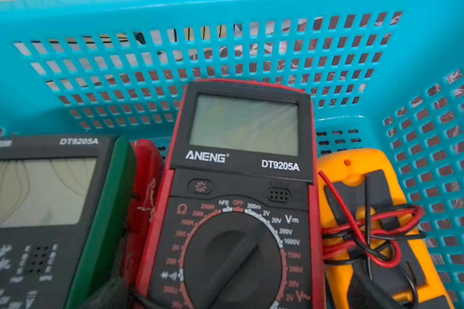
In a left-right mirrored copy of this photo, which side shows the yellow meter at 373,196, right or left?

left

Suppose the yellow meter at 373,196 stays put and the green meter at 17,200 is blown away from it. Would the green meter at 17,200 drift to the right in the photo?

no

Assuming x increases rightward, does the basket at 159,1 have a larger x-coordinate than the image's centre pixel?

no

If the gripper's shell got scuffed by the green meter at 17,200, which side, right or left in the camera's view, would the scuff least likely be on?

right

Should someone behind the camera, looking the same way, grab the basket at 159,1 with their right or left hand if they want to reach across their body?

right

